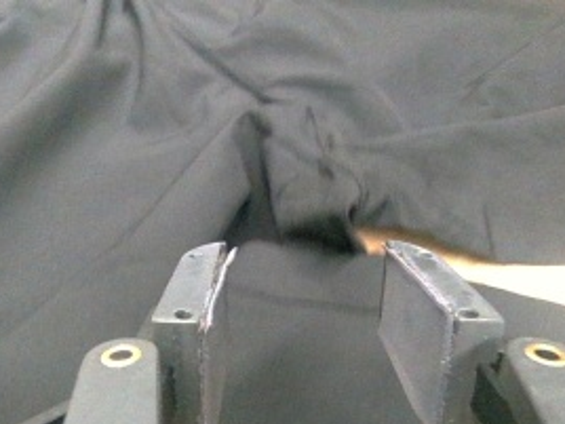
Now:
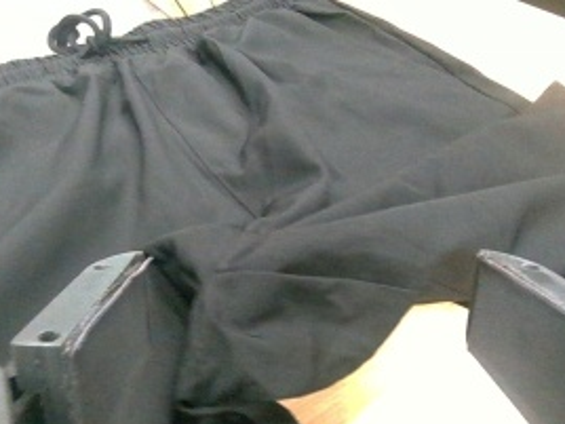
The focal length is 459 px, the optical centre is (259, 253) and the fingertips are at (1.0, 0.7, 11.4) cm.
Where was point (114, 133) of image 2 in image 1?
[117, 25]
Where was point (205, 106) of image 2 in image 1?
[201, 0]
